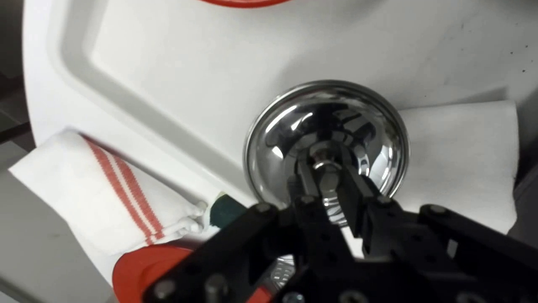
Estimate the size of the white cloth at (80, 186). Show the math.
Actual span ~ 17.9 cm
Endpoints: (27, 155), (171, 239)
Span in the image = sqrt((171 - 27)**2 + (239 - 155)**2) = 167 px
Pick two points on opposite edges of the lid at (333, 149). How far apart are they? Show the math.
Actual span ~ 9.4 cm
Endpoints: (252, 127), (405, 170)
Span in the image = sqrt((405 - 252)**2 + (170 - 127)**2) = 159 px
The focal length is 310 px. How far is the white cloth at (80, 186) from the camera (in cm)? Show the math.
Depth = focal length * actual span / span in the image = 310 * 17.9 / 167 = 33.2 cm
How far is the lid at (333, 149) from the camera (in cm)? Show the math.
Depth = focal length * actual span / span in the image = 310 * 9.4 / 159 = 18.3 cm
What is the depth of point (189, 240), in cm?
36.3
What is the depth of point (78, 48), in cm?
26.6
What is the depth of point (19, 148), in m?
1.340
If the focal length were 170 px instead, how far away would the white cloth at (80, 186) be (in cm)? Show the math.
Depth = focal length * actual span / span in the image = 170 * 17.9 / 167 = 18.2 cm
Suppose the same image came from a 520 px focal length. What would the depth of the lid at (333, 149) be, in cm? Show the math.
Depth = focal length * actual span / span in the image = 520 * 9.4 / 159 = 30.7 cm
